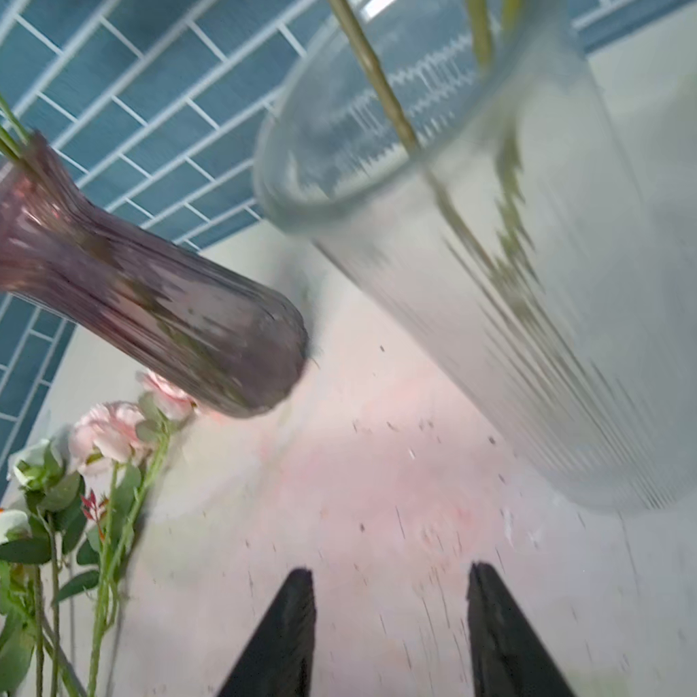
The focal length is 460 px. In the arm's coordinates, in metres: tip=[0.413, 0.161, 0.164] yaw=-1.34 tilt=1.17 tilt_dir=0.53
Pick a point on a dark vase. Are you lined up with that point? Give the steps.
Dark vase: at (216, 331)
Spot straight below the gripper: (582, 631)
Gap right in the picture ≈ -0.190 m
Gap up in the picture ≈ 0.168 m
Picture right, in the arm's axes = (cos(yaw), sin(yaw)) = (cos(-1.34), sin(-1.34)) = (0.229, -0.973)
Picture up, in the arm's axes = (-sin(yaw), cos(yaw)) = (0.973, 0.229)
Move = gap right × picture right + gap up × picture up = -0.190 × (0.229, -0.973) + 0.168 × (0.973, 0.229) = (0.120, 0.223) m
Goal = tip + move = (0.413, 0.161) + (0.120, 0.223) = (0.533, 0.384) m
Distance to move = √(0.120² + 0.223²) = 0.253 m
Lined up (within 0.02 m)? 0.253 ≥ 0.02, so no
